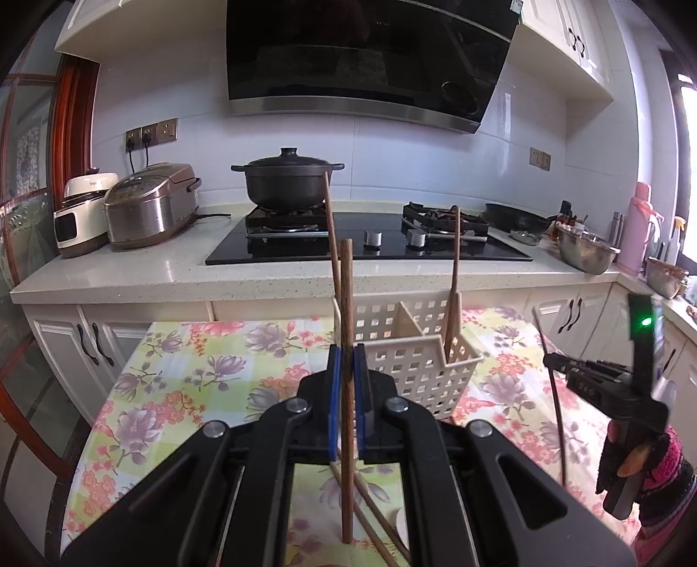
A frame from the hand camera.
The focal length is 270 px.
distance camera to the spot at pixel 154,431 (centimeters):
23.8
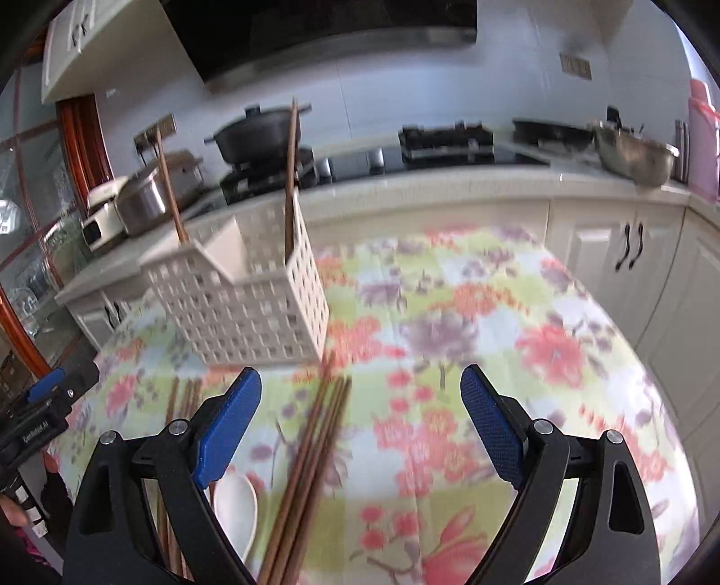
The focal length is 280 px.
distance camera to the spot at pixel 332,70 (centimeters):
69.9
